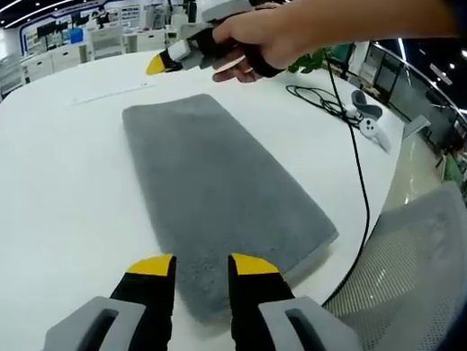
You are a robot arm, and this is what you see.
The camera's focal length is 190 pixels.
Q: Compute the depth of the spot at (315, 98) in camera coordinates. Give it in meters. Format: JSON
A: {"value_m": 0.628}
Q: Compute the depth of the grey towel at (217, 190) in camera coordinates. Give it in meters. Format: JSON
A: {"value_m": 0.227}
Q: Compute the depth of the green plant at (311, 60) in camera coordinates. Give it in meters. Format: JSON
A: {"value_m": 0.550}
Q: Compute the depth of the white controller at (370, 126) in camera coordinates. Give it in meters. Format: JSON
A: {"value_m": 0.487}
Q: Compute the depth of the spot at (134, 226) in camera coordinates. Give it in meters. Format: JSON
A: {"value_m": 0.185}
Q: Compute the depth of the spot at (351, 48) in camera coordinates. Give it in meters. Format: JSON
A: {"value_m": 1.276}
